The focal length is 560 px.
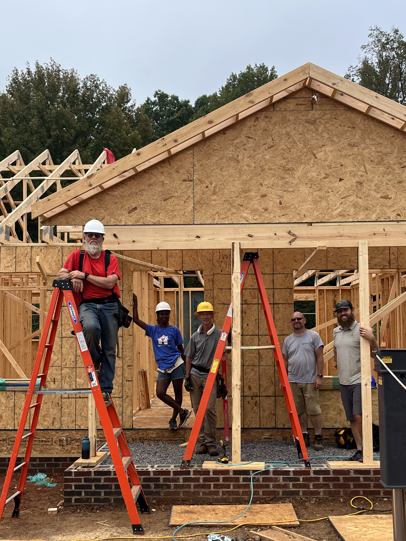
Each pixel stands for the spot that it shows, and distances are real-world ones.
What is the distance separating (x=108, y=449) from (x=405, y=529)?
182 inches

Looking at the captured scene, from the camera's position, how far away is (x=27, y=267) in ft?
28.4

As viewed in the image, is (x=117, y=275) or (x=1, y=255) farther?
(x=1, y=255)

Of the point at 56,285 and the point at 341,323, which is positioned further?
the point at 341,323

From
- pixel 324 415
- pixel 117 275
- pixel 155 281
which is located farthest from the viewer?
pixel 155 281

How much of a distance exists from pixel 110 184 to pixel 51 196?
0.74m

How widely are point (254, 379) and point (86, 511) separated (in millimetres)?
3297

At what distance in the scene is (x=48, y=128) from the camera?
2761 centimetres

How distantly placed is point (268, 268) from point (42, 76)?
81.8ft

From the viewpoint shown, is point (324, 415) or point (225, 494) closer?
point (225, 494)

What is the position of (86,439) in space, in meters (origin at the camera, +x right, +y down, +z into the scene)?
(-1.42, 2.06, 6.78)

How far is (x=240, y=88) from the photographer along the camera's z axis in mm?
37097

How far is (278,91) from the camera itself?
269 inches

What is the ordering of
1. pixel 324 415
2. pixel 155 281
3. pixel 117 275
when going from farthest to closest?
pixel 155 281, pixel 324 415, pixel 117 275

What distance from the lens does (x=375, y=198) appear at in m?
7.01

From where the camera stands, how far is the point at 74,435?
827 cm

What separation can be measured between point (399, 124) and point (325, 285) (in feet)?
46.6

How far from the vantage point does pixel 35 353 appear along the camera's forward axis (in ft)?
47.4

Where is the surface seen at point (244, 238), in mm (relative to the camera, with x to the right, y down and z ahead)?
(518, -400, 7007)

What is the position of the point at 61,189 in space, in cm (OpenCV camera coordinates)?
(-198, -114, 788)

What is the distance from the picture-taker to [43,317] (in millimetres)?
9292

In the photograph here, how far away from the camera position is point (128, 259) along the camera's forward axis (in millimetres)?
8184

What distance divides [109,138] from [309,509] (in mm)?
24570
